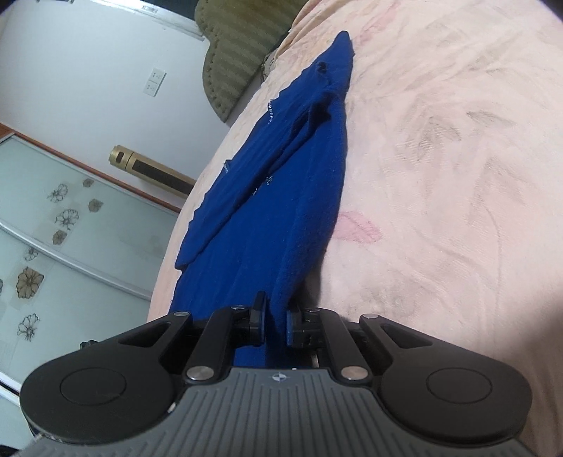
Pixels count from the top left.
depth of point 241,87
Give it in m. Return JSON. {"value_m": 1.360}
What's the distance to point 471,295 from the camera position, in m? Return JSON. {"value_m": 0.069}
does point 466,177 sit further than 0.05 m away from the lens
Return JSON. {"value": true}
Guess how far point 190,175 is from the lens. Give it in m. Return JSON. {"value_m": 1.697}
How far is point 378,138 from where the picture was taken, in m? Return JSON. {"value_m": 0.144}
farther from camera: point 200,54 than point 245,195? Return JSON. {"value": true}
